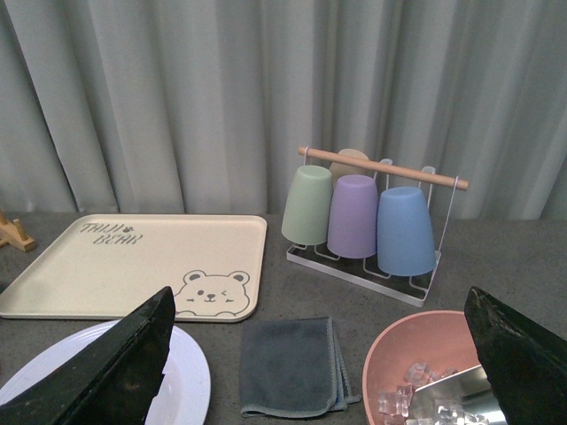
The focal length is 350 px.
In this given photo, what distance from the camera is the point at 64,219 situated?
737mm

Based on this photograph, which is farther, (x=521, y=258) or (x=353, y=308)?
(x=521, y=258)

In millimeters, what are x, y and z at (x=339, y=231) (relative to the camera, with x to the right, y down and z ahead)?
(80, 21, 510)

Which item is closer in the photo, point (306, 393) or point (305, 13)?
point (306, 393)

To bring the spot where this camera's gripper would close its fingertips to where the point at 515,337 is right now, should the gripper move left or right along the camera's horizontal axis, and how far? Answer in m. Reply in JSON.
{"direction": "right", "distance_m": 0.045}

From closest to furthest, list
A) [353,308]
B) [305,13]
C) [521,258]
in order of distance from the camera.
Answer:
1. [353,308]
2. [305,13]
3. [521,258]

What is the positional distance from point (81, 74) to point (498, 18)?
0.72 meters

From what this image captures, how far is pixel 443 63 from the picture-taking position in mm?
598

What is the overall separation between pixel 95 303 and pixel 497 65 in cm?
76.0

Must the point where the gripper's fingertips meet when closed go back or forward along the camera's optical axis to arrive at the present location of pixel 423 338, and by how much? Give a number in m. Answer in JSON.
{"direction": "forward", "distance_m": 0.272}

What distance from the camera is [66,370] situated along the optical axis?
6.8cm

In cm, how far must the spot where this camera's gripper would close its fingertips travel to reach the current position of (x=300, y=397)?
33.2

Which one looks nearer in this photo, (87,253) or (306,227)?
(306,227)

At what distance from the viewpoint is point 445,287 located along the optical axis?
1.784 ft

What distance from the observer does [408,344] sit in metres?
0.37

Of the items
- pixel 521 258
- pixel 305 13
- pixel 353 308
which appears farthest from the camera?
pixel 521 258

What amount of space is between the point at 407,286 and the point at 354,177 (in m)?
0.18

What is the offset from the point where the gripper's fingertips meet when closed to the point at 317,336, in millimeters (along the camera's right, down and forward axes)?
(35, 130, 349)

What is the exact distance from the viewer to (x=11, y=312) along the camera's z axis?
0.51 m

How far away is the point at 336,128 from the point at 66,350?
0.57 m

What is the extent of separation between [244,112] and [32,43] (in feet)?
1.16

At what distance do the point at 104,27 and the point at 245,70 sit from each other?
0.23 meters

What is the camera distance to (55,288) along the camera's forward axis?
0.55 metres

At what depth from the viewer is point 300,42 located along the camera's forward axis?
1.921 feet

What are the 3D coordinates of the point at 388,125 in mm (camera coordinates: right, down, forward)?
(206, -182, 696)

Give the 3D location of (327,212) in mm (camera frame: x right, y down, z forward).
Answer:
(64, -6, 528)

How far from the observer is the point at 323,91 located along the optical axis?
2.105 ft
